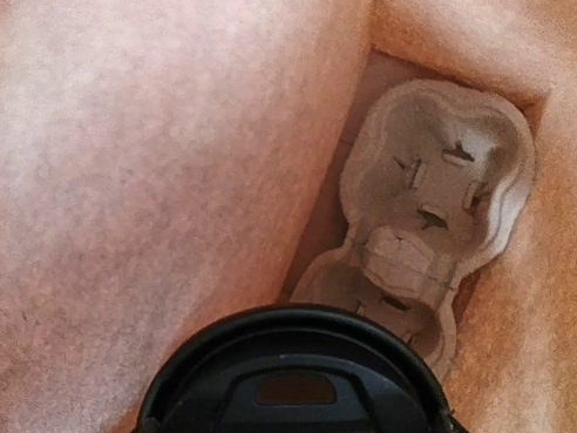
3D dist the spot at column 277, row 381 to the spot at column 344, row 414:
17 millimetres
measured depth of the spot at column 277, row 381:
86 millimetres
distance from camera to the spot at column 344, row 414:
82 millimetres
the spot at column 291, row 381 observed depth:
87 millimetres
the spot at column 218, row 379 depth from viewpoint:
85 millimetres
